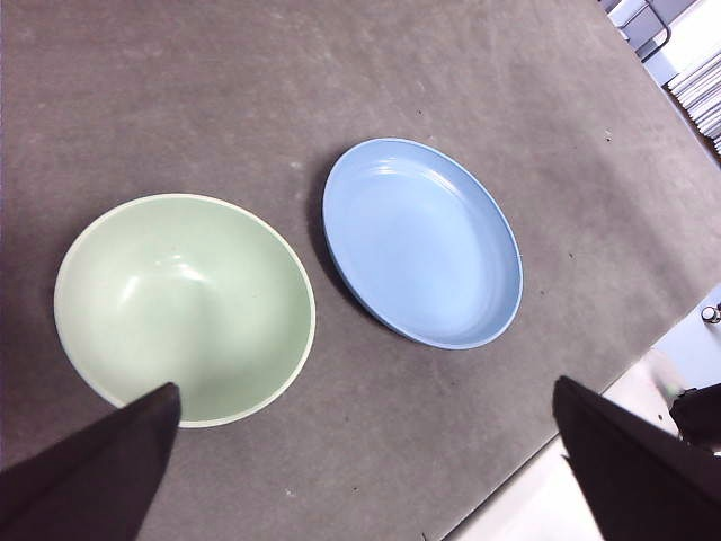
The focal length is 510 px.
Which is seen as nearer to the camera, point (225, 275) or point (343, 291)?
point (225, 275)

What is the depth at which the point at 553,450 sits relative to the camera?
1.406 ft

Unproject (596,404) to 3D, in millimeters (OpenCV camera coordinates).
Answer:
(46, 27, 105)

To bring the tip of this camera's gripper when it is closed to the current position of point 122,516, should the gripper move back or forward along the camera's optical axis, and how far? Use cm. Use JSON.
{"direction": "back", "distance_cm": 2.4}

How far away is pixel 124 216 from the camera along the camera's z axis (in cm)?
28.6

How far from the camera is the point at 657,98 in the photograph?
2.889ft

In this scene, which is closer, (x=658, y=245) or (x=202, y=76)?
(x=202, y=76)

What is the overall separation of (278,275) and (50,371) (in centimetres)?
13.7

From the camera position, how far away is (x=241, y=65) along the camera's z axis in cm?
44.5

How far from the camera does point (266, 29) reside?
481mm

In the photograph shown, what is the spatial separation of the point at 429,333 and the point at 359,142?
0.633ft

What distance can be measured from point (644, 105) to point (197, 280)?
0.805 meters

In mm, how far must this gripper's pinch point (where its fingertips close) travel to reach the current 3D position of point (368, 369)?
255

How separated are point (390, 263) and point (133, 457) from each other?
330mm

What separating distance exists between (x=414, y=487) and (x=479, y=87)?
18.40 inches

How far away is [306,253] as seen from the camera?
0.393 m

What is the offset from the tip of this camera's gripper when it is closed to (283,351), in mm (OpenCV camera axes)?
(-53, 19, 188)

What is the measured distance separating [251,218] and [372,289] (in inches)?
4.63

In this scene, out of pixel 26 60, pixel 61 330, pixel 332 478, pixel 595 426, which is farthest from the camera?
pixel 26 60

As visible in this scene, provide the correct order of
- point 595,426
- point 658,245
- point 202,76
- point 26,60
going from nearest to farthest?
point 595,426 → point 26,60 → point 202,76 → point 658,245

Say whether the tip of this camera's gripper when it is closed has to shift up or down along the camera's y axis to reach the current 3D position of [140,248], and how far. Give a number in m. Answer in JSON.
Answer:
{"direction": "up", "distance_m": 0.043}

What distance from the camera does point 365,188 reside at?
444mm

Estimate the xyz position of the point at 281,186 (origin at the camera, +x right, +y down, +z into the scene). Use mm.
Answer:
(-70, -68, 409)

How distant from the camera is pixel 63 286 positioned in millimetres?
254

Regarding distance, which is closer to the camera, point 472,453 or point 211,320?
point 211,320

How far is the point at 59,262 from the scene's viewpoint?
0.308m

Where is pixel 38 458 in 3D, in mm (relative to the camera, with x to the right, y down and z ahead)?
(-56, 32, 87)
